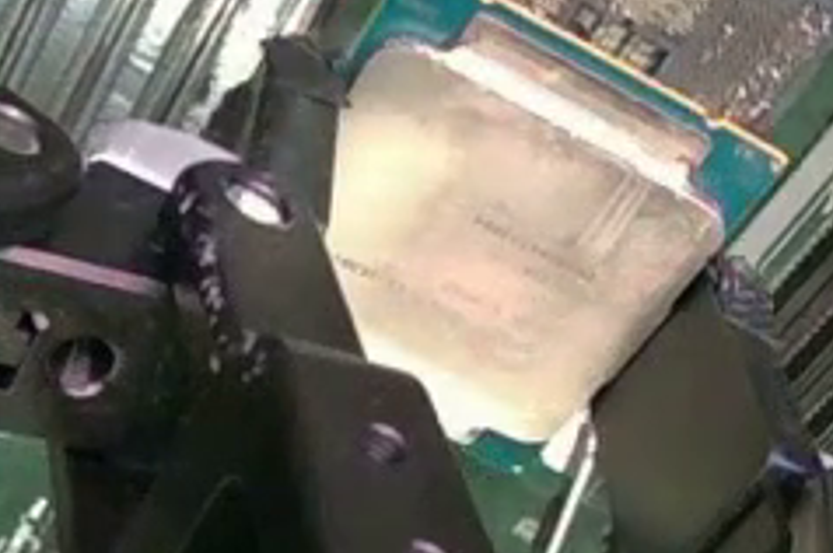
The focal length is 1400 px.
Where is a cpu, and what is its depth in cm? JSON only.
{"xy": [523, 211], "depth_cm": 14.2}
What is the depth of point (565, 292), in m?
0.147
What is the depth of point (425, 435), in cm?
9.0
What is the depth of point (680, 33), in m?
0.179
